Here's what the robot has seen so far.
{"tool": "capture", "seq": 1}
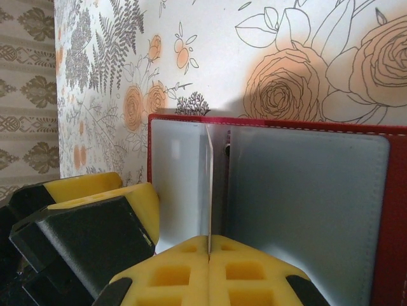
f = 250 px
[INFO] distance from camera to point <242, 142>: 113 millimetres
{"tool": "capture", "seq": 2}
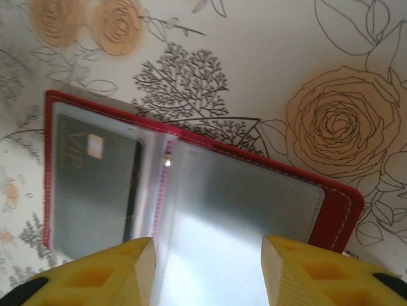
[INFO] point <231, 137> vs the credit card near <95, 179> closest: point <231, 137>
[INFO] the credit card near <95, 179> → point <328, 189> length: 108 millimetres
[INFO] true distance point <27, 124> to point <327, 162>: 171 millimetres
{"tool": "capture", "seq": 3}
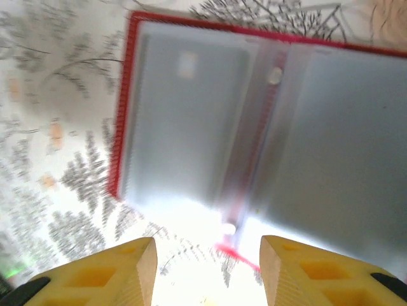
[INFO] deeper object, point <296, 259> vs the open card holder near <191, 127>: the open card holder near <191, 127>
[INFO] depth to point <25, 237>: 230 millimetres
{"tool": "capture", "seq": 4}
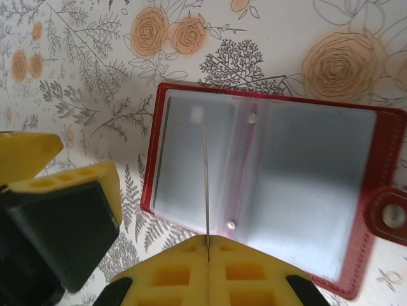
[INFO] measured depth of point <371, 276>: 132 millimetres
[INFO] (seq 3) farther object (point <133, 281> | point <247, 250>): point <247, 250>
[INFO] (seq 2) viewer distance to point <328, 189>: 92 millimetres
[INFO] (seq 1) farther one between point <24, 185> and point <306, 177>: point <24, 185>
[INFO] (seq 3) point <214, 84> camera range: 114 millimetres
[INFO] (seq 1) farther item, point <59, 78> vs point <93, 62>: point <59, 78>
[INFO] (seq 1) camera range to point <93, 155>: 311 millimetres
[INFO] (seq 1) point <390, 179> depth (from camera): 71 millimetres
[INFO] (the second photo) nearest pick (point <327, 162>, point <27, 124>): point <327, 162>
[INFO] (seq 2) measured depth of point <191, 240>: 118 millimetres
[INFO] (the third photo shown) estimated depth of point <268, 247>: 83 millimetres
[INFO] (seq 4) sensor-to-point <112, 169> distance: 153 millimetres
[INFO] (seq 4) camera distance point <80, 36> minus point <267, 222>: 88 millimetres
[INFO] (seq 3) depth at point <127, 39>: 133 millimetres
